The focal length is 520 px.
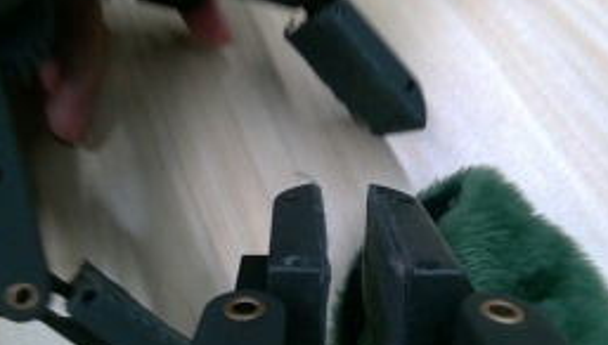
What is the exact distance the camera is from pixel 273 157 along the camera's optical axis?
0.522 feet

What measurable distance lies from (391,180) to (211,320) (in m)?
0.10

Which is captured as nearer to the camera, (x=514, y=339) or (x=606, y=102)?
(x=514, y=339)

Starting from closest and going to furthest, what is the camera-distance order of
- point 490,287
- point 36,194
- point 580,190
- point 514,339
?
point 514,339, point 490,287, point 580,190, point 36,194

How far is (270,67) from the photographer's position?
176 millimetres

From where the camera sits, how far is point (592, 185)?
14.3 centimetres

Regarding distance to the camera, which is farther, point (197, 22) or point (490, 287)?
point (197, 22)

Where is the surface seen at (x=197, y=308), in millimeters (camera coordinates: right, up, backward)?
(-29, -37, -140)

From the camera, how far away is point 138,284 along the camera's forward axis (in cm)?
14.5

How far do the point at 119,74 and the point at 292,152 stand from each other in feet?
0.24

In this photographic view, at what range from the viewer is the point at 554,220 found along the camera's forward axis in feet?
0.46

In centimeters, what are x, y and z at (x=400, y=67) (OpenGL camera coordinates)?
(2.5, 2.8, -13.7)

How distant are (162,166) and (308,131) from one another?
48 mm

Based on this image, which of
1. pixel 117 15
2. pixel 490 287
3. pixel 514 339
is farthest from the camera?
pixel 117 15

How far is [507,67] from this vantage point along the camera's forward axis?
0.16 meters

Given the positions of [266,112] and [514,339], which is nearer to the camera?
[514,339]

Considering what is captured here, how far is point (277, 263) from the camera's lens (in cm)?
7.0

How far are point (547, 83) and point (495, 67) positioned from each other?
0.053 ft

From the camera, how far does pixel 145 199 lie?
6.19 inches

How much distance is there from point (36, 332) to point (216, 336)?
10.6 cm

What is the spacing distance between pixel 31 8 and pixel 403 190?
10.2cm

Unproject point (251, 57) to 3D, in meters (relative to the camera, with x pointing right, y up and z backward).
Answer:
(-0.018, 0.039, -0.178)

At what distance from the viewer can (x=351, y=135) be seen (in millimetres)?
159
